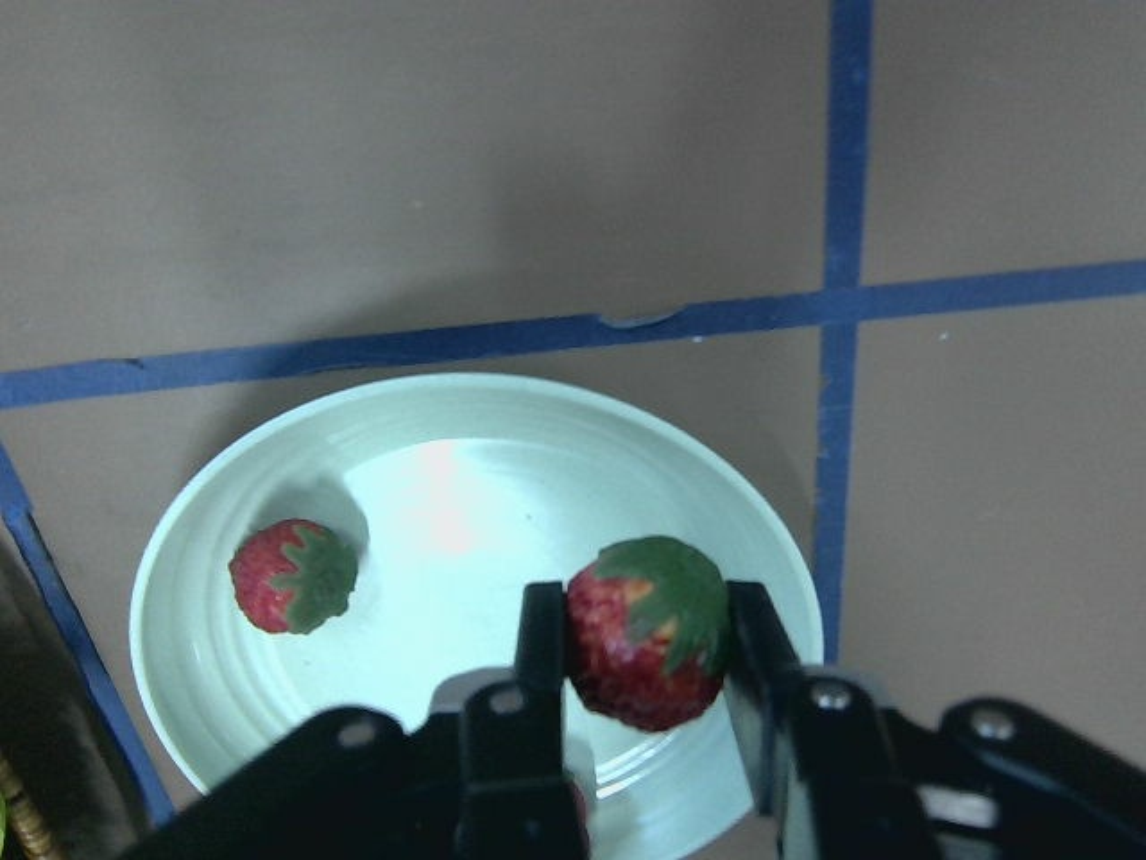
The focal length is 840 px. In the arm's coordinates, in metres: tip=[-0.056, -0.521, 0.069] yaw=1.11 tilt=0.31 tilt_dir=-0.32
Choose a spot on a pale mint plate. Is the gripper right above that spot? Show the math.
Pale mint plate: pixel (471, 484)
Where the gripper would land: (646, 631)
Gap right in the picture: about -0.042 m
Gap up in the picture: about -0.016 m, after correcting for the viewing angle (in raw pixels, the point is above the landing spot)
Picture right, in the arm's axes = (cos(yaw), sin(yaw)) = (cos(1.11), sin(1.11)) = (0.445, 0.896)
Picture up, in the arm's axes = (-sin(yaw), cos(yaw)) = (-0.896, 0.445)
Move = gap right * picture right + gap up * picture up = -0.042 * (0.445, 0.896) + (-0.016) * (-0.896, 0.445) = (-0.004, -0.045) m
Target = tip + move = (-0.056, -0.521) + (-0.004, -0.045) = (-0.060, -0.566) m
Distance to move = sqrt((-0.004)^2 + (-0.045)^2) = 0.045 m
Lined up (within 0.02 m)? 0.045 >= 0.02, so no
